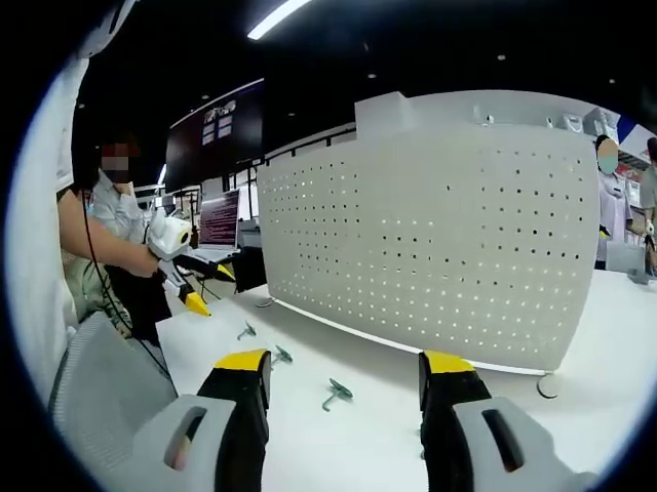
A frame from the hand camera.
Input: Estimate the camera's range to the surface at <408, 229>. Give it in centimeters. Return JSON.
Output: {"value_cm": 31.7}
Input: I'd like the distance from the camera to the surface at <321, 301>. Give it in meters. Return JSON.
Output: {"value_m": 0.470}
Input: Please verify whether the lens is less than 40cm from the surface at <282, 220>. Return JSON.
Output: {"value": false}
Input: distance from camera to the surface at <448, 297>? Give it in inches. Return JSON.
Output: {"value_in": 11.7}
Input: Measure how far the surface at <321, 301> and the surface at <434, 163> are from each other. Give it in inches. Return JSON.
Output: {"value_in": 14.0}
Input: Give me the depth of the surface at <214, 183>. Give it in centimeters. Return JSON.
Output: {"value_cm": 361.9}
